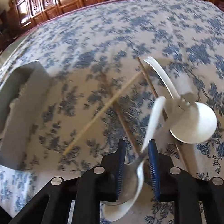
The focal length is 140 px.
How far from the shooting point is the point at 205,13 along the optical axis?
0.30 meters

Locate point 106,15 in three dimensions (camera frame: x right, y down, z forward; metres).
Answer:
(-0.037, -0.346, 0.419)

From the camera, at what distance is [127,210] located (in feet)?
0.38

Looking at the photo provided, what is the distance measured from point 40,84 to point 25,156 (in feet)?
0.44

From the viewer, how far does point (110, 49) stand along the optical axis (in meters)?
0.28

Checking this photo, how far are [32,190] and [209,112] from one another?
267mm

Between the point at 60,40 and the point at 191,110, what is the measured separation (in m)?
0.43

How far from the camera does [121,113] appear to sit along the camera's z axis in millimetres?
188

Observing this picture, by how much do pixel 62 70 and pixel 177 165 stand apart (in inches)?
11.19

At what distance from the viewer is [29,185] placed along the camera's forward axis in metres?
0.17

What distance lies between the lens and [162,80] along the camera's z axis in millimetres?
194

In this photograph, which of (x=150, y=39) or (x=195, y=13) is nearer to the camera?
(x=150, y=39)

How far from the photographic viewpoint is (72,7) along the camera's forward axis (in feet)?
3.53

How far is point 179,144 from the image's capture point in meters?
0.14

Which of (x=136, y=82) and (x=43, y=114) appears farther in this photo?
(x=43, y=114)

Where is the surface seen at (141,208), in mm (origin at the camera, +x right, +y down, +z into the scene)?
(27, 104, 121)

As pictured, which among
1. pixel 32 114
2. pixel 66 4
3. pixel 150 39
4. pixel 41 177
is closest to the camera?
pixel 41 177
